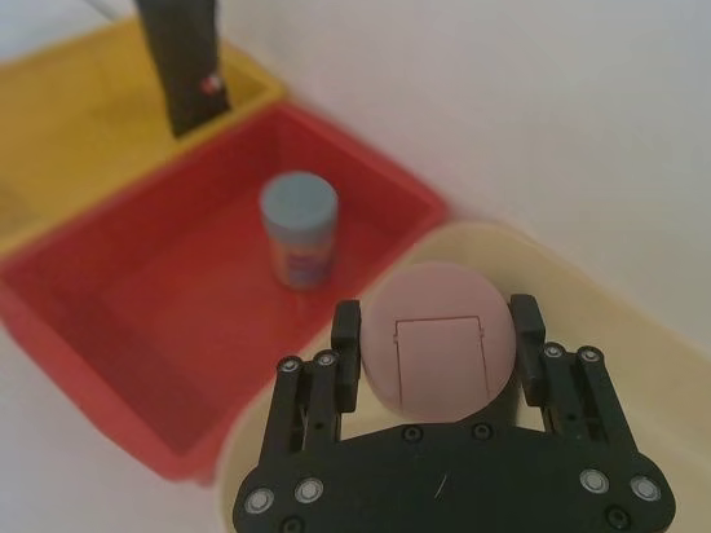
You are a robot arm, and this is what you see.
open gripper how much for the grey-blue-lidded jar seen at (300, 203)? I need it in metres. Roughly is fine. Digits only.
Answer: 0.04
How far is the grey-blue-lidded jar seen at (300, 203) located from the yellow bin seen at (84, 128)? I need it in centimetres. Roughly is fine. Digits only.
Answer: 26
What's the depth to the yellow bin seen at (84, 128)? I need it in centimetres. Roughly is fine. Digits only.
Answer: 45
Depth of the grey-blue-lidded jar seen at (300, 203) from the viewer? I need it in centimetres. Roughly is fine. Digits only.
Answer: 33
